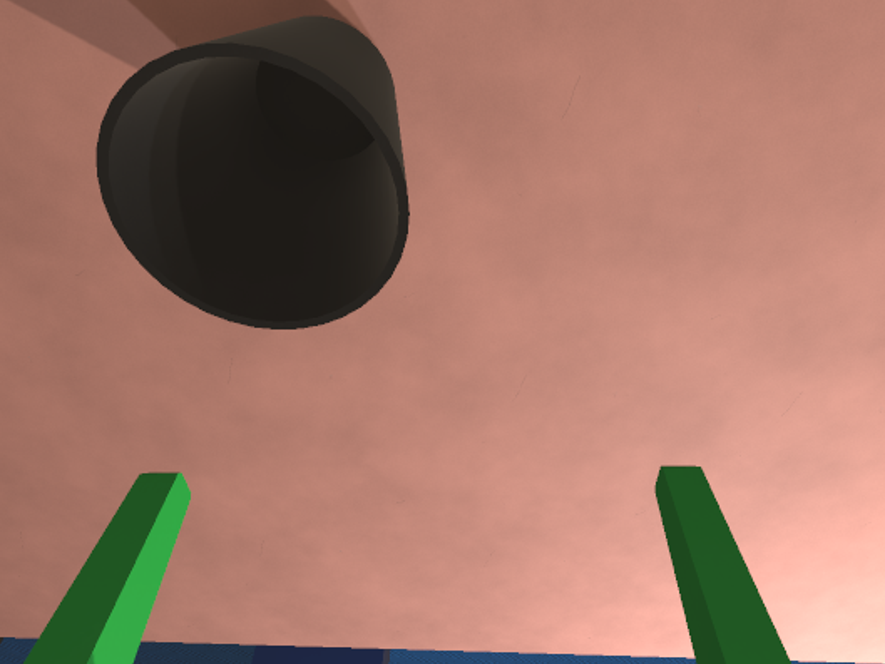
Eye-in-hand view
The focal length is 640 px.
How far should I advance the hand so its fingertips are level with the cup? Answer in cm.
15.7

Please report the distance between the fingertips and point (131, 295). Answer in cm.
25.8

Is the cup sitting left or right of the fingertips?
left

How far do I need to slide sideways to line up with point (837, 137)? Answer in cm.
16.6 to the right

How much approach distance remains between the fingertips and point (549, 450)? Answer in cm.
17.8

